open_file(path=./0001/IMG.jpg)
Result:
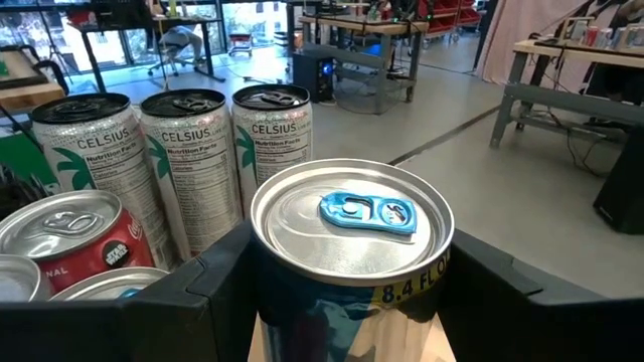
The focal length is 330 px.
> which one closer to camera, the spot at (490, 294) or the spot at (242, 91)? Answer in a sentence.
The spot at (490, 294) is the nearer one.
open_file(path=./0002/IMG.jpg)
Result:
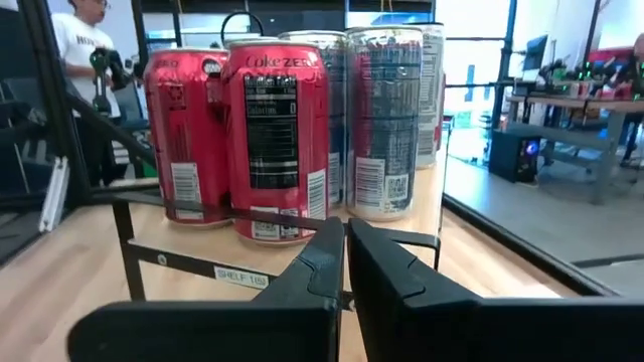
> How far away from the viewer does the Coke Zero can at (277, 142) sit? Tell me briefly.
Depth: 185 mm.
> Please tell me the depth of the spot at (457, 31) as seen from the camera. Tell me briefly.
Close to 4242 mm.
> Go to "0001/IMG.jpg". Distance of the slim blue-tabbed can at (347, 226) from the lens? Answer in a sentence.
I'd say 82 mm.
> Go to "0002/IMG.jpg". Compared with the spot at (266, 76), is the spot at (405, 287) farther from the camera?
No.
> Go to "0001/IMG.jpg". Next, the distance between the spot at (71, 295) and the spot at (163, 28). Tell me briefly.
~4157 mm
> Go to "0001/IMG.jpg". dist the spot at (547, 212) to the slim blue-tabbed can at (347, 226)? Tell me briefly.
Close to 2310 mm.
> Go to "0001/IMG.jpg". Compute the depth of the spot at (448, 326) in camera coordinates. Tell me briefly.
Roughly 85 mm from the viewpoint.
